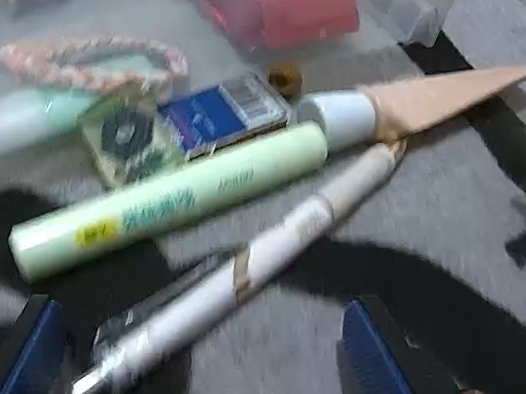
### gripper aperture needed for the pale green tube (cm)?
Around 1.6 cm

### In three-dimensional space, how far apart are the pale green tube at (60, 239) and the white pen at (175, 325) (cm)?
Around 4.0 cm

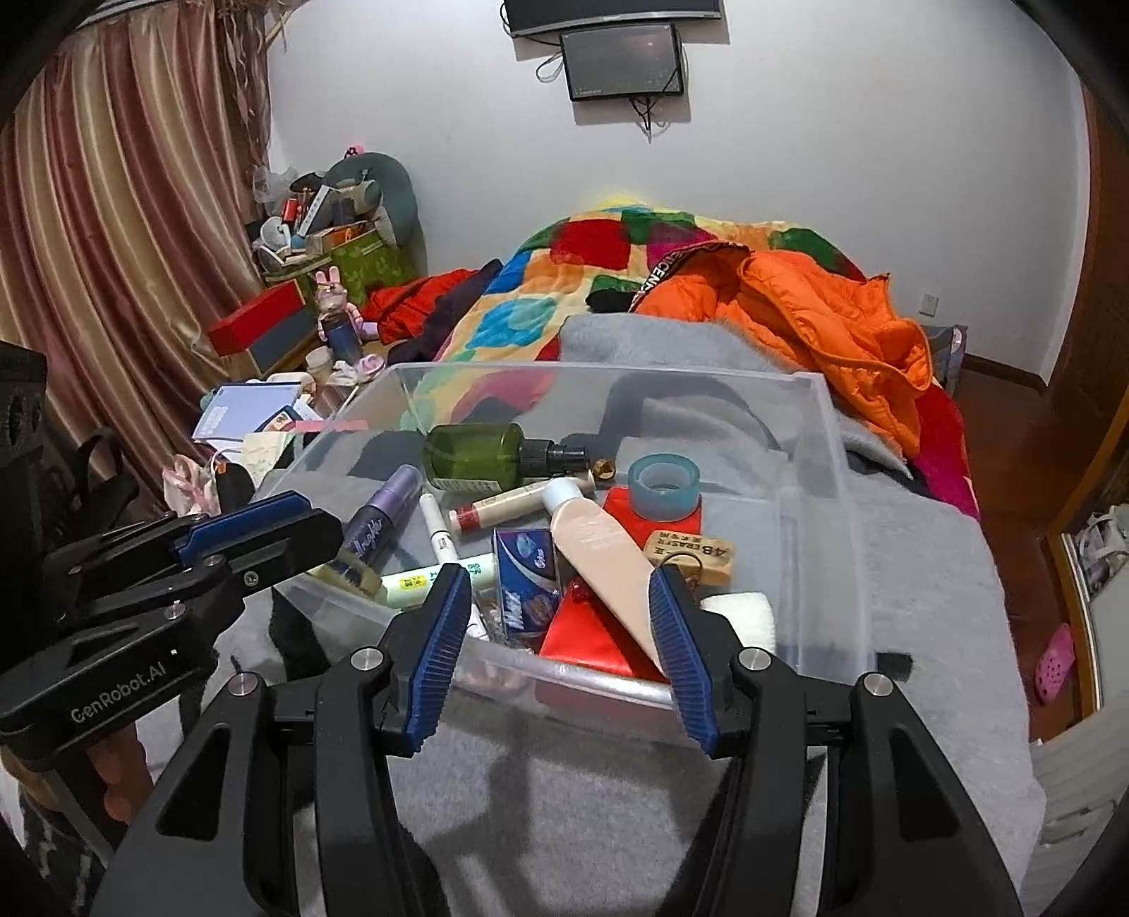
### In three-dimensional space, how far apart are the grey blanket at (535, 816) and the white pen at (444, 549) (cm)?
Around 14.1 cm

